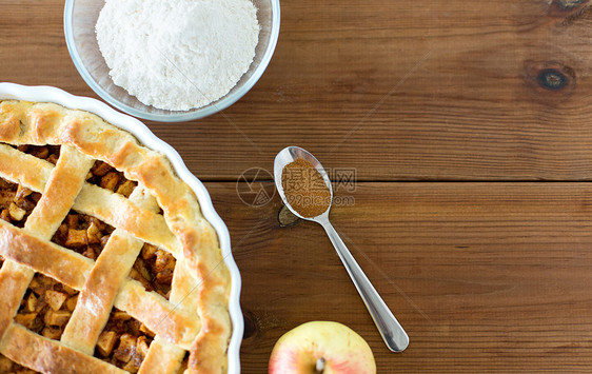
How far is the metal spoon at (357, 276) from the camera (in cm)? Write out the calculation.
Edge pixels: (288, 146), (391, 351)
True size parallel to the image plane: about 13.7 cm
Size in pixels = sqrt((391 - 288)^2 + (351 - 146)^2) = 229 px
Focal length: about 1130 px
Depth = focal length * true size / size in pixels = 1130 * 13.7 / 229 = 67.6 cm
